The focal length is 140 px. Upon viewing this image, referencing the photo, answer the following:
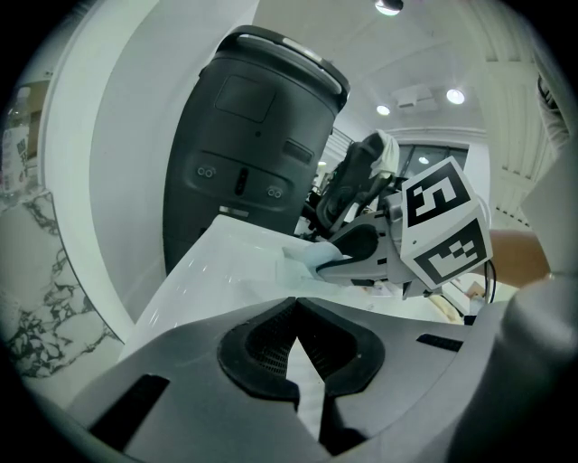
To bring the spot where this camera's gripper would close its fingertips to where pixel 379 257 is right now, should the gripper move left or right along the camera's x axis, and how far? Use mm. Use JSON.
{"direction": "right", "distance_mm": 85}

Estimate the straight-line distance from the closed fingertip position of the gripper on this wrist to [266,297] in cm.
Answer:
8.3

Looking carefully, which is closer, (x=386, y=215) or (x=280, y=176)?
(x=386, y=215)

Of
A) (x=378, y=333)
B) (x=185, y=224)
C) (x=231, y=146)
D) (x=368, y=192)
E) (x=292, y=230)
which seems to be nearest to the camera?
(x=378, y=333)

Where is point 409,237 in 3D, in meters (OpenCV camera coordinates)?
(0.087, 0.005, 0.085)

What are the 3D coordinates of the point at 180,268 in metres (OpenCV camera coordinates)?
(-0.118, 0.039, 0.115)

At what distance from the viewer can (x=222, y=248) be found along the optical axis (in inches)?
7.32

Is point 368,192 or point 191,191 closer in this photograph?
point 191,191

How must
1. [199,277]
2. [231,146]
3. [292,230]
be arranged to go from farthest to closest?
[292,230] > [231,146] > [199,277]

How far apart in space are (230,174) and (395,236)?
1.435 ft

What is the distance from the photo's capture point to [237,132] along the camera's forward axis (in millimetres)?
337

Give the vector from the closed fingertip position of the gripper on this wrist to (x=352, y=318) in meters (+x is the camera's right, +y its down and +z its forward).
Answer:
(0.025, -0.004, -0.044)

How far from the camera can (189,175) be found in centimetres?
34.3

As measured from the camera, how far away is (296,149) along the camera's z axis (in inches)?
16.73

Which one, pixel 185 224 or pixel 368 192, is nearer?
pixel 185 224

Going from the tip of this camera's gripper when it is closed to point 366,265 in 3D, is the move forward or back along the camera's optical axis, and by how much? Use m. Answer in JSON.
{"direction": "forward", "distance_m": 0.031}

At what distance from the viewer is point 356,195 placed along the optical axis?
937mm

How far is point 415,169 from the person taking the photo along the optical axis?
3.945 metres

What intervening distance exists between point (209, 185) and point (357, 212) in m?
0.984

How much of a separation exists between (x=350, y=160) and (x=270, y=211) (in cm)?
67.0

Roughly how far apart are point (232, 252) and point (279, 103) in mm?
448

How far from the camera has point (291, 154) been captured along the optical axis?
425mm

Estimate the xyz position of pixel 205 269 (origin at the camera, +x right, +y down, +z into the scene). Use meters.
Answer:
(-0.103, 0.045, 0.141)

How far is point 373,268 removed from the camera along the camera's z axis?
132 millimetres

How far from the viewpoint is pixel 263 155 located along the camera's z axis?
0.393 metres

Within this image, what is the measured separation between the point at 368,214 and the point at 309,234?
1.163 metres

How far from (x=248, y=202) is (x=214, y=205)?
4.49 inches
